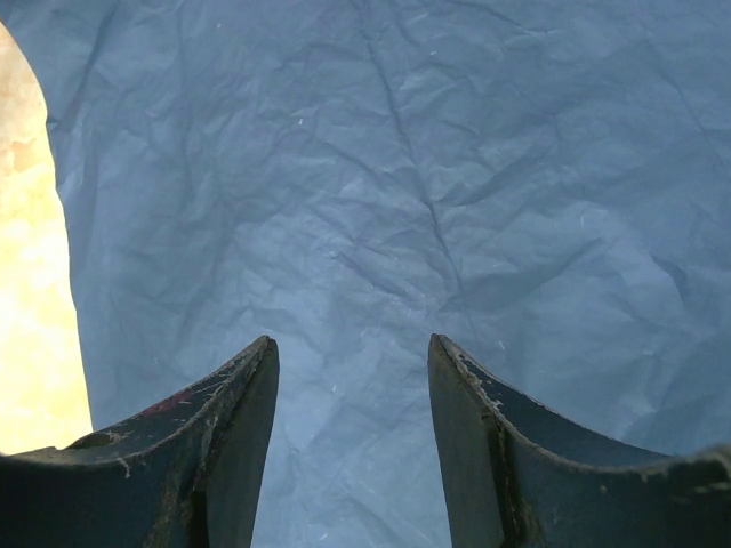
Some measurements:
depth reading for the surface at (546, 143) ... 24.7 cm
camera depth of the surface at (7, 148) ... 40.6 cm
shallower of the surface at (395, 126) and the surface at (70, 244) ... The surface at (395, 126)
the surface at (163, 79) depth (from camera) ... 34.8 cm
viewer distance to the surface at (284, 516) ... 27.5 cm
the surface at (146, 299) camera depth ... 33.4 cm
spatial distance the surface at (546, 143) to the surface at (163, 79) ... 26.5 cm
